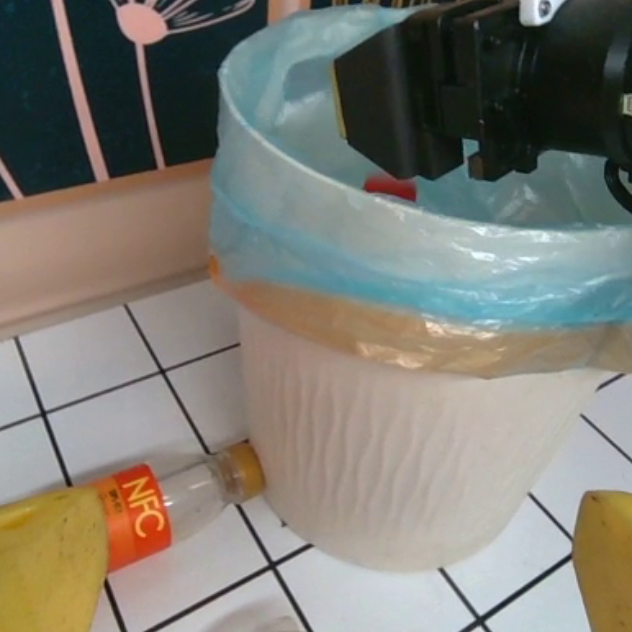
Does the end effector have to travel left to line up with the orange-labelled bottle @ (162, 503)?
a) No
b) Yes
b)
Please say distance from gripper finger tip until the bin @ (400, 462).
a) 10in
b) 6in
a)
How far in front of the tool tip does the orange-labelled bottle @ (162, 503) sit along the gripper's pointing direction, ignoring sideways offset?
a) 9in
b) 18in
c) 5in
a)
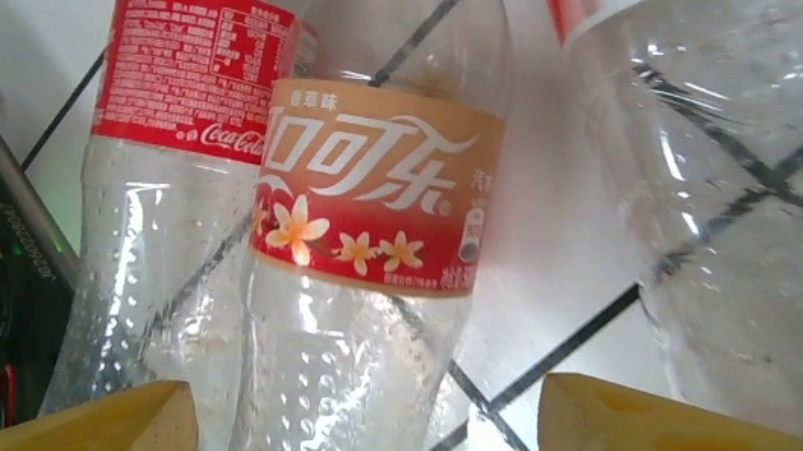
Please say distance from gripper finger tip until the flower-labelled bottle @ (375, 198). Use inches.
2in
